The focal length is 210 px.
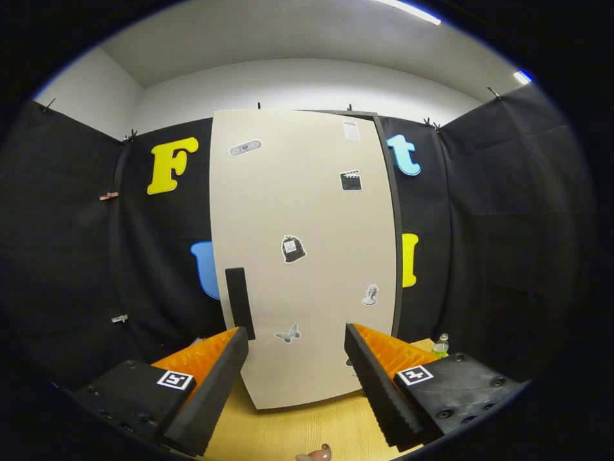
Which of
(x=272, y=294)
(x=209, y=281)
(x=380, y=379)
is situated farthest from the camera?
(x=209, y=281)

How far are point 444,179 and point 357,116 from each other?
0.859 meters

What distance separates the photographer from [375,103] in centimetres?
94.8

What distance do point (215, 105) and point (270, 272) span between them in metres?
1.028

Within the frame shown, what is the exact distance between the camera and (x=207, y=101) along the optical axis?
815 mm

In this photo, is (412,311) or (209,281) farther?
(412,311)

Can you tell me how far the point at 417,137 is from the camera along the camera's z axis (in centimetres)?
96.1

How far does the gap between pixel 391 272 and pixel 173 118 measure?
3.945ft

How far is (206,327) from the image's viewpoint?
737 millimetres

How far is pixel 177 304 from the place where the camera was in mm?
719

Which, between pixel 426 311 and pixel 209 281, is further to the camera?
pixel 426 311

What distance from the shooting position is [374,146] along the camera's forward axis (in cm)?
41.2

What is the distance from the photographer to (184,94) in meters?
0.799

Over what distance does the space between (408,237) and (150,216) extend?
1172 mm

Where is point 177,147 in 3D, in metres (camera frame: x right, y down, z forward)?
(-0.560, -0.430, 0.741)

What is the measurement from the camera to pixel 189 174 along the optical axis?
74.5 cm

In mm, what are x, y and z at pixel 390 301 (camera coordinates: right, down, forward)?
(179, 169, 401)

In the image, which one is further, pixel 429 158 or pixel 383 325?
pixel 429 158

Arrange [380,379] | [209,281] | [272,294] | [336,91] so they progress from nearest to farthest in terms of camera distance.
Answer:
1. [380,379]
2. [272,294]
3. [209,281]
4. [336,91]

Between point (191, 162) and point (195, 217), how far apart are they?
273 millimetres

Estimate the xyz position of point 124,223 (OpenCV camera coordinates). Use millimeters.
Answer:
(-809, -47, 687)

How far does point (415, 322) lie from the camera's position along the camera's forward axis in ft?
3.093

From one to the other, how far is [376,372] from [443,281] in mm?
1166
